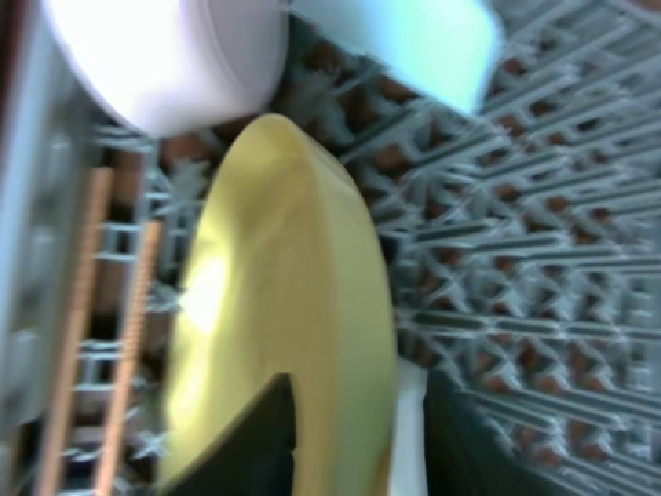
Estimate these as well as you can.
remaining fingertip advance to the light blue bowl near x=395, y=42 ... 16.2 centimeters
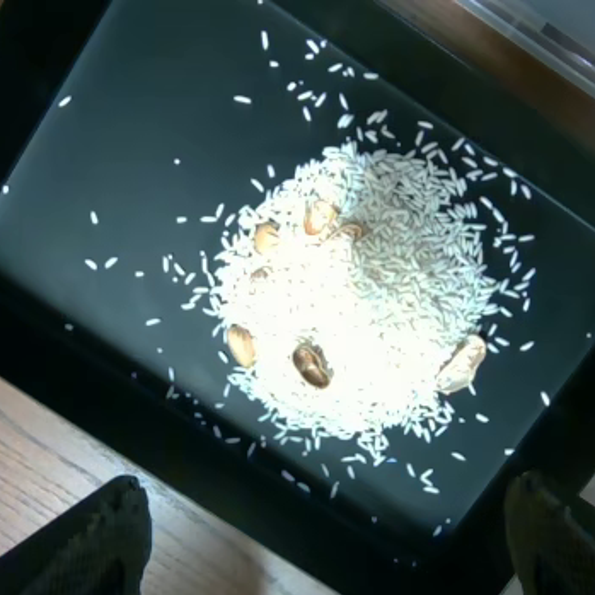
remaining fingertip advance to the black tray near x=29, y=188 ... 16.1 centimeters
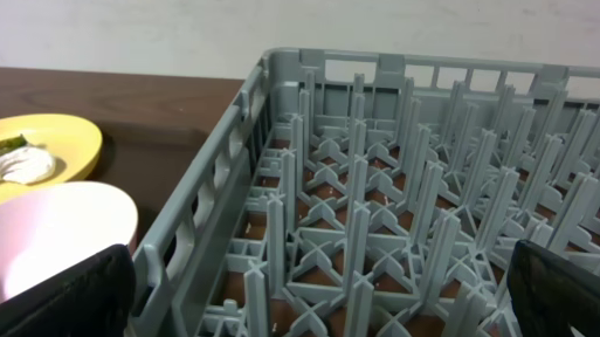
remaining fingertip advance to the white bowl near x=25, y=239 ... 15.2 centimeters
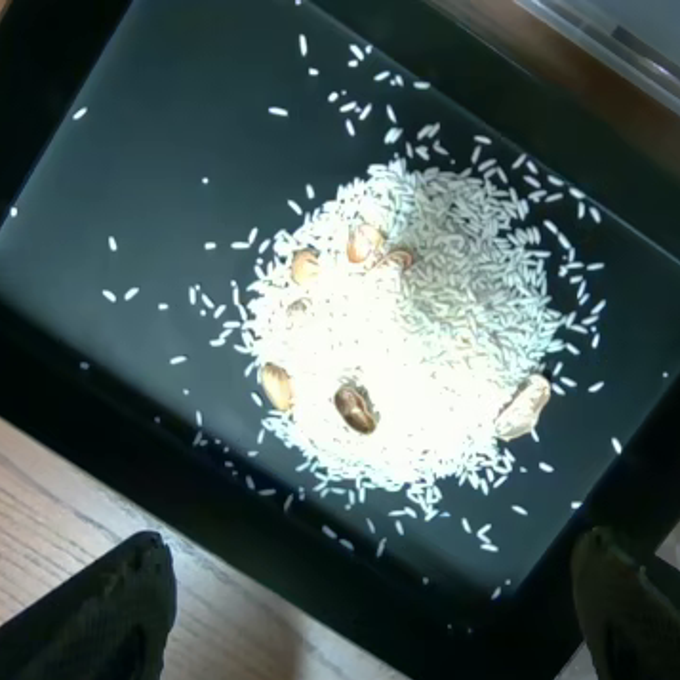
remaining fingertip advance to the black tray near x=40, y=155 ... 16.7 centimeters
